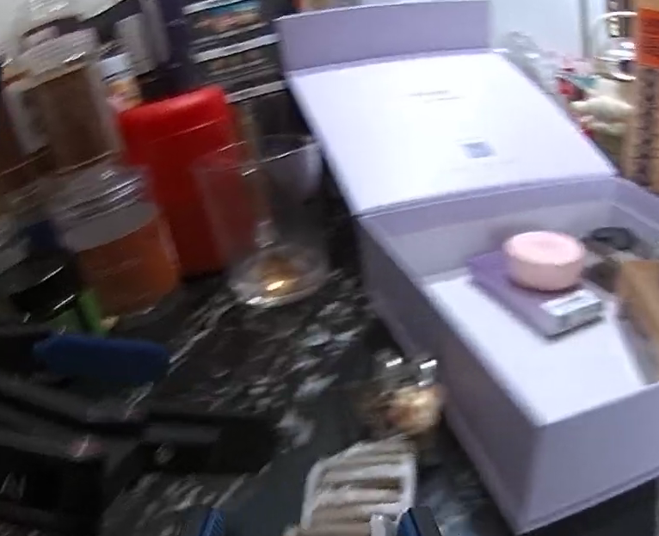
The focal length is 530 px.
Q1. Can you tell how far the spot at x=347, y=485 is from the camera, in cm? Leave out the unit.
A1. 14.5

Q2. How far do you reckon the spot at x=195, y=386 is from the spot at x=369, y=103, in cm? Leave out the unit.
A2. 27.8

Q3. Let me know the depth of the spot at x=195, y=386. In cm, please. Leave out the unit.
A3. 30.6

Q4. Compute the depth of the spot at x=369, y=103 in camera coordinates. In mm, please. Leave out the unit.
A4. 443

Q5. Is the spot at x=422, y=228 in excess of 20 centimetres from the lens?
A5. yes

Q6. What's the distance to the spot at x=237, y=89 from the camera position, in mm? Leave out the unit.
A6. 492

